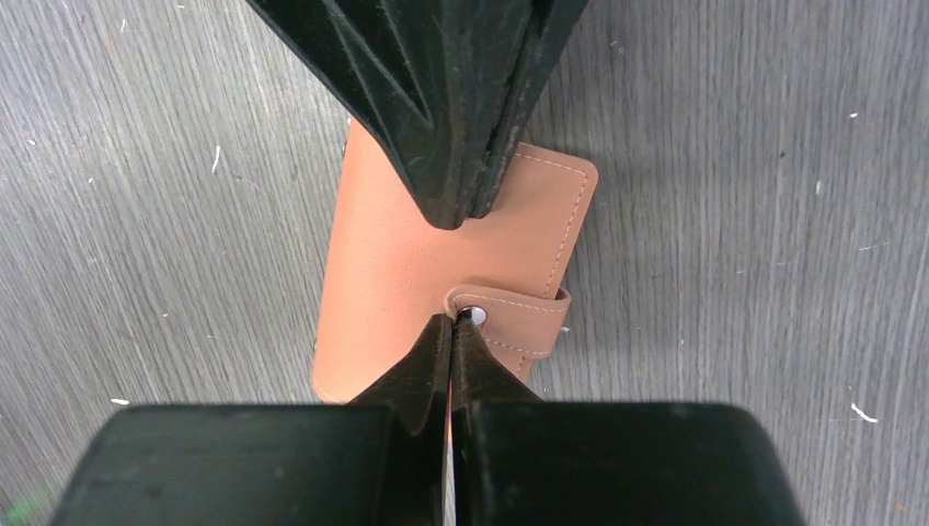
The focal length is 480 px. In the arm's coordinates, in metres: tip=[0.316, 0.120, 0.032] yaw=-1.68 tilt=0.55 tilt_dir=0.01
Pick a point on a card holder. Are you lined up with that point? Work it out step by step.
Card holder: pixel (411, 271)
Where the gripper would land: (455, 297)
Offset right in the picture ≈ -0.012 m
Offset up in the picture ≈ 0.016 m
Picture right, in the arm's axes = (cos(yaw), sin(yaw)) = (cos(-1.68), sin(-1.68)) = (-0.109, -0.994)
Picture up, in the arm's axes = (-sin(yaw), cos(yaw)) = (0.994, -0.109)
Move = offset right · picture right + offset up · picture up = -0.012 · (-0.109, -0.994) + 0.016 · (0.994, -0.109) = (0.017, 0.010) m
Target = tip + move = (0.316, 0.120) + (0.017, 0.010) = (0.333, 0.130) m
Length of the move = √(0.017² + 0.010²) = 0.01972 m
Lined up (within 0.02 m)? 0.01972 < 0.02, so yes
